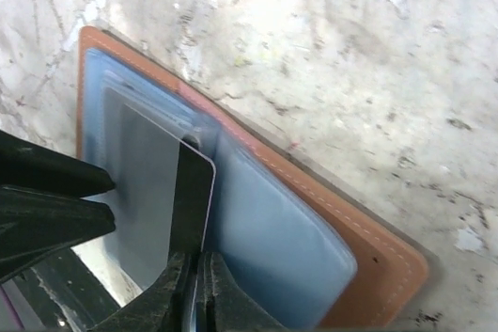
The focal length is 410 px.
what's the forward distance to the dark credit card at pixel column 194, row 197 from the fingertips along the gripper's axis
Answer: roughly 0.7 in
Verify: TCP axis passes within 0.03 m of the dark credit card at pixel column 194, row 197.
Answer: yes
